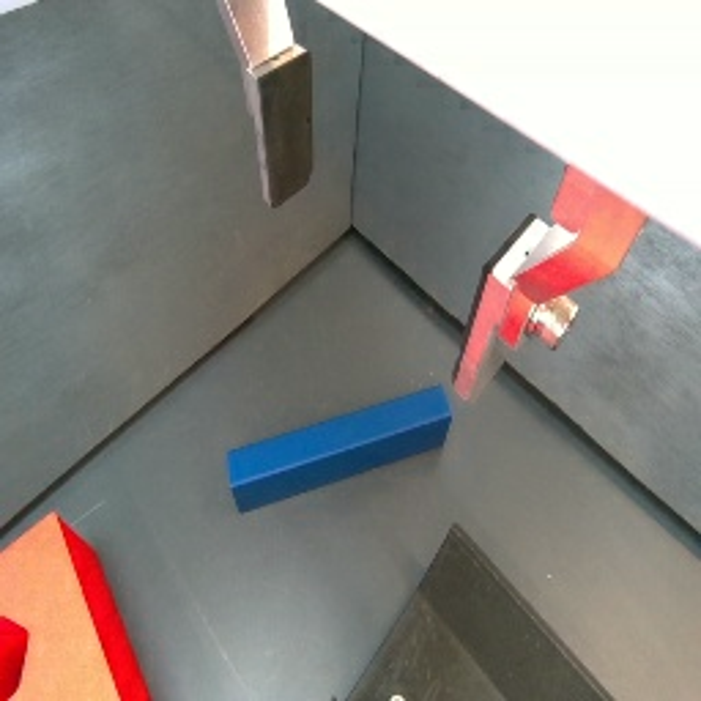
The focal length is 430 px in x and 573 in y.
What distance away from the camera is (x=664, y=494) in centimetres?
28.3

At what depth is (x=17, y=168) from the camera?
0.28 m

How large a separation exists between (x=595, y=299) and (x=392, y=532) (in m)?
0.19

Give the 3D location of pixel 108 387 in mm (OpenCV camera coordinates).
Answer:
(-169, 19, 307)

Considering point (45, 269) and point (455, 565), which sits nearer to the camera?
point (455, 565)

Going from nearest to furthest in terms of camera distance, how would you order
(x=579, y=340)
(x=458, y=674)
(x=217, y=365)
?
(x=458, y=674)
(x=579, y=340)
(x=217, y=365)

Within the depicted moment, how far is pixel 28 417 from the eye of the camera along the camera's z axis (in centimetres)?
28.2

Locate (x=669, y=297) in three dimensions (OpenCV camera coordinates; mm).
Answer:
(219, -28, 284)

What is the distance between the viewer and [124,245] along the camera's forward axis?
308 mm

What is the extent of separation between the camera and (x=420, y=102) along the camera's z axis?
1.232ft

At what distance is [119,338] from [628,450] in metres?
0.36

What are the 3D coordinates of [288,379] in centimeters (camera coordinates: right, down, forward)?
(-4.2, 1.5, 34.0)

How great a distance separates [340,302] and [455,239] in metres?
0.10

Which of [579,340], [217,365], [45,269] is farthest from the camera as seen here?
[217,365]

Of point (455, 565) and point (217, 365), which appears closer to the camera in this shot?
point (455, 565)

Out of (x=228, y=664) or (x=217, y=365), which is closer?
(x=228, y=664)

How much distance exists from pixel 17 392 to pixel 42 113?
13.9 centimetres

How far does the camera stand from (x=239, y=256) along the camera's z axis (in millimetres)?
354

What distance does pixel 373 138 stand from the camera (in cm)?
39.9

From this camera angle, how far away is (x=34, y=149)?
27.9cm

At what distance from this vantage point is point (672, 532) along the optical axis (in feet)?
0.93

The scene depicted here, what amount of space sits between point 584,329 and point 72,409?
36.6cm

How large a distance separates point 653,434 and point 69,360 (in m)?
0.40
